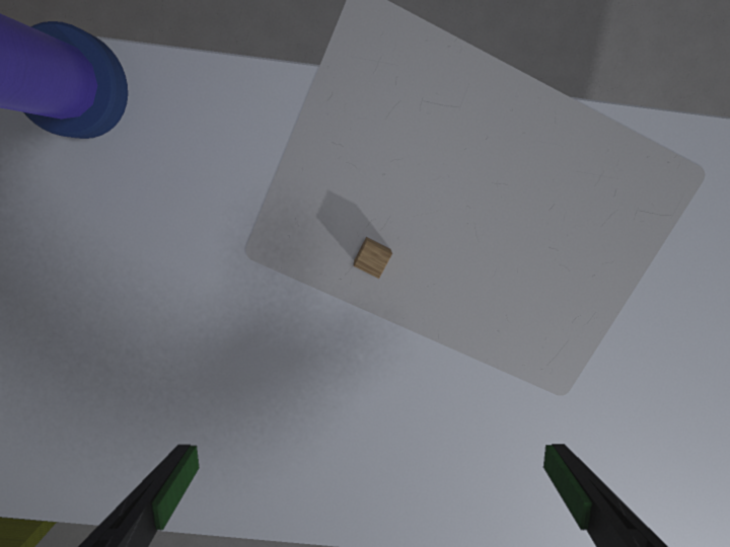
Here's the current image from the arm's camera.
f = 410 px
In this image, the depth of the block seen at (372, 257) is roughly 37 cm.
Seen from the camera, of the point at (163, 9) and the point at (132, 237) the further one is the point at (163, 9).
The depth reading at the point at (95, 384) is 43 cm.
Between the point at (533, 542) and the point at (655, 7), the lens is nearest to the point at (533, 542).
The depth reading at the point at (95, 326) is 41 cm.
